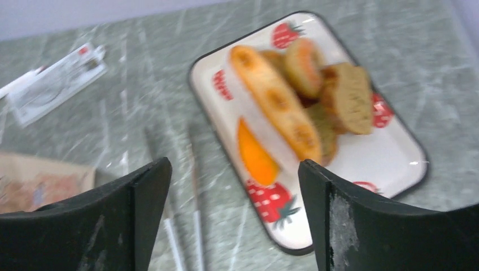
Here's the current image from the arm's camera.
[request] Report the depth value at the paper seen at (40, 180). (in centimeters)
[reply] The z-distance from the camera to the paper seen at (40, 180) is 29 cm.
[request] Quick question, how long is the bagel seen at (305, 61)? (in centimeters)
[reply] Along its longest axis, the bagel seen at (305, 61) measures 9 cm.
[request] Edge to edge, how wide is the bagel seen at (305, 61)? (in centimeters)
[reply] Measured across, the bagel seen at (305, 61) comes to 5 cm.
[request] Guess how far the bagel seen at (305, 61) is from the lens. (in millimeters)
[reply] Seen from the camera, the bagel seen at (305, 61) lies at a depth of 360 mm.
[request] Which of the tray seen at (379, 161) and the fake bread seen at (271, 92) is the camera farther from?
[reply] Comparing the tray seen at (379, 161) with the fake bread seen at (271, 92), the object at greater depth is the tray.
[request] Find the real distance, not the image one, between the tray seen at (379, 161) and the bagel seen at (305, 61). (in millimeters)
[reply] distance from the tray seen at (379, 161) to the bagel seen at (305, 61) is roughly 190 mm
